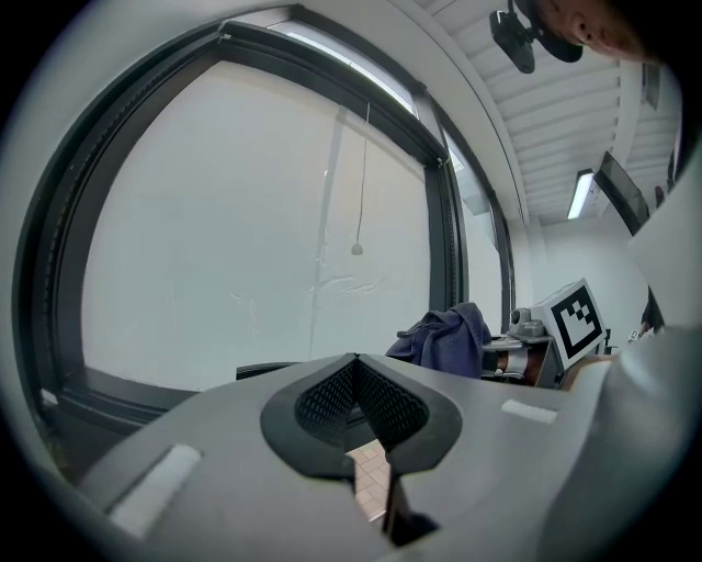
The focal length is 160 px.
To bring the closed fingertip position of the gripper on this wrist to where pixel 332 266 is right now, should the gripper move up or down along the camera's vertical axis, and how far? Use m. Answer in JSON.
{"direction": "up", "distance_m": 0.075}

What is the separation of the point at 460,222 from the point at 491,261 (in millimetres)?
1164

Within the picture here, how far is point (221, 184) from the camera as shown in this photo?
0.665 ft

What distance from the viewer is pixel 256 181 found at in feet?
0.78

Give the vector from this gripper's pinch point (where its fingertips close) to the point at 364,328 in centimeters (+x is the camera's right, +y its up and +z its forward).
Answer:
(1.8, -5.6, 23.4)

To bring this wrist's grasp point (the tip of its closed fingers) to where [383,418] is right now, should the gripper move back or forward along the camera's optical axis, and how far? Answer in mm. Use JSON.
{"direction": "back", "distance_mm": 37}

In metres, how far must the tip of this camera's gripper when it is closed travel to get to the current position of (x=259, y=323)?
0.19

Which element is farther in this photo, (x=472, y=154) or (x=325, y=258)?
(x=472, y=154)

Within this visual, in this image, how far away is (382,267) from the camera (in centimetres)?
38.8

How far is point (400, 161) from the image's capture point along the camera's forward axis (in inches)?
19.37

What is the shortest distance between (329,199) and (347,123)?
28.2cm

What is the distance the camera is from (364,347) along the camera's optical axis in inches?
13.40

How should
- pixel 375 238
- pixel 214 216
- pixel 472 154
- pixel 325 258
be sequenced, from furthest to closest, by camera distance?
pixel 472 154 > pixel 375 238 > pixel 325 258 > pixel 214 216

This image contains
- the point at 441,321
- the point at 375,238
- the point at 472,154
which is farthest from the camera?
the point at 472,154

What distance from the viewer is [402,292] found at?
16.68 inches

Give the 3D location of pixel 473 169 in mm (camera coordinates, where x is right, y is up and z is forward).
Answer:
(1243, 1118, 1303)

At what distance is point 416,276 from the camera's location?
0.47 metres

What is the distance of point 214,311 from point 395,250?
402mm

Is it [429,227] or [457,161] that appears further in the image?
[457,161]

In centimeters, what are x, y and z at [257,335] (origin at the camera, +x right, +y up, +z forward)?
(-14.6, -8.8, 22.6)

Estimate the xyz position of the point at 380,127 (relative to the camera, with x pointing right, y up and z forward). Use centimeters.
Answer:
(9.0, 49.2, 43.0)

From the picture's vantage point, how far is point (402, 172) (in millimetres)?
486

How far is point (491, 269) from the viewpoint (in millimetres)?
1218

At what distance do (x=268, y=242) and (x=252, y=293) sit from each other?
0.279 ft

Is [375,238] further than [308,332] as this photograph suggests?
Yes

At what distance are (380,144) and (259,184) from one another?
0.41m

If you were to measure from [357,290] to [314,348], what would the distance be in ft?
0.46
